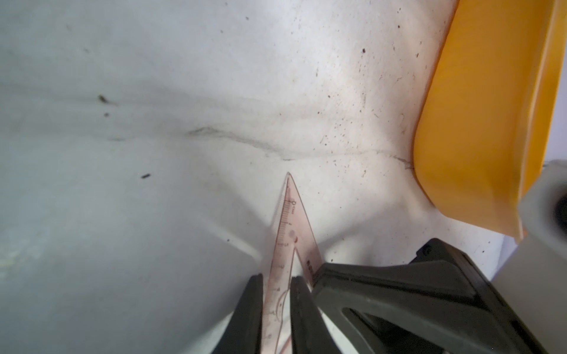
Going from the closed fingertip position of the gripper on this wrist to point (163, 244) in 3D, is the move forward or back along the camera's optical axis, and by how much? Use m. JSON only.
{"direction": "back", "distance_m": 0.024}

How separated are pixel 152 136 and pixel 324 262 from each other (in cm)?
11.1

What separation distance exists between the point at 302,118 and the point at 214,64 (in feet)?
0.150

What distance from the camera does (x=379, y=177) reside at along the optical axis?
5.77 inches

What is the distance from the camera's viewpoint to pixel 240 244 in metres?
0.089

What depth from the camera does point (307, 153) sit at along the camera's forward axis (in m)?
0.105

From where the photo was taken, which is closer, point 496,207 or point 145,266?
point 145,266

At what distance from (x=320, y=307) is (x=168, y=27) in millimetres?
142

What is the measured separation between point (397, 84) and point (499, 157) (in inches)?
3.12

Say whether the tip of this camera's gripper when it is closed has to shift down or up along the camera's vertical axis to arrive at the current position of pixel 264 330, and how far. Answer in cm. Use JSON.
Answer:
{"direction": "down", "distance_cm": 2.5}

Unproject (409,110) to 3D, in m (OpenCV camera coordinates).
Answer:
(0.107, -0.050, 0.163)

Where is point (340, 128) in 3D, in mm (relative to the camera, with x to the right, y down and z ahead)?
(36, -25, 116)

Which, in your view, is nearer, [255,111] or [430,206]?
[255,111]

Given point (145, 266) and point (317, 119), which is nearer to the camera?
point (145, 266)

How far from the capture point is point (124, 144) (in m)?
0.062

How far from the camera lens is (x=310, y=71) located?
9.9cm

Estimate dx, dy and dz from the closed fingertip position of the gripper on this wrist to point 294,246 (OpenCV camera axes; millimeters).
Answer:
(8, -14, 13)

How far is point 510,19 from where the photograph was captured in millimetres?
141

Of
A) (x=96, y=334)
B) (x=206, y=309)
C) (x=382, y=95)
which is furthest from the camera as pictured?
(x=382, y=95)

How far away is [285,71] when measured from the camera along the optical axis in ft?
0.300

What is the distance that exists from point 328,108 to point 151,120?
0.274 ft

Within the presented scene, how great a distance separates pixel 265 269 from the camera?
0.099m

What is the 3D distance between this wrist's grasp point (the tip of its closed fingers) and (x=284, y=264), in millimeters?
12

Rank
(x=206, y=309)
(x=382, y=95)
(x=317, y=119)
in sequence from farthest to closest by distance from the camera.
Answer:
(x=382, y=95) > (x=317, y=119) > (x=206, y=309)

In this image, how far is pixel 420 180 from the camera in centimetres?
18.1

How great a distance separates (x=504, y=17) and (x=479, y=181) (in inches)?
4.49

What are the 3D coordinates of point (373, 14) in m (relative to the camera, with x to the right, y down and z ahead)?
(0.058, -0.093, 0.122)
